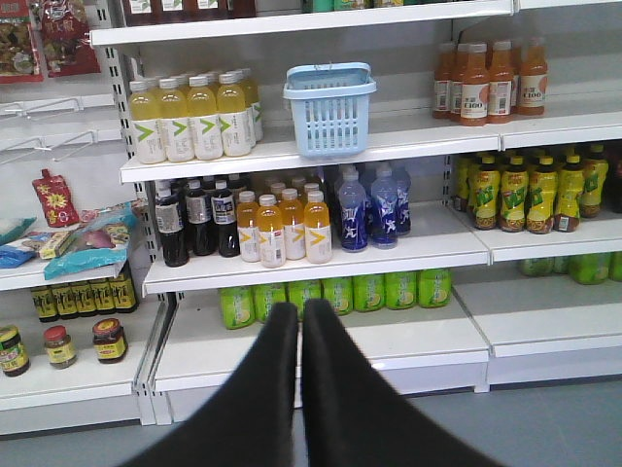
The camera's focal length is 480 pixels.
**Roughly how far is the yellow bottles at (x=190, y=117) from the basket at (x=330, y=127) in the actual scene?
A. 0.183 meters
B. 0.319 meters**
B

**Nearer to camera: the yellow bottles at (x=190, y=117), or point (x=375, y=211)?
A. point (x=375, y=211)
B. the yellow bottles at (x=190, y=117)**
B

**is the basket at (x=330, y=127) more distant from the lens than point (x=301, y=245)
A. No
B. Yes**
A

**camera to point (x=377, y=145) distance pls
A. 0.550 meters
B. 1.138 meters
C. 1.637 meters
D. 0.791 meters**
B

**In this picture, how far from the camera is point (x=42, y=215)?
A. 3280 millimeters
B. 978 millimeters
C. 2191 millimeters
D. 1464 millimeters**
D

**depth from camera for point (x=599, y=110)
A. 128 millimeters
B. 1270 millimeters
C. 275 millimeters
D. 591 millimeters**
B

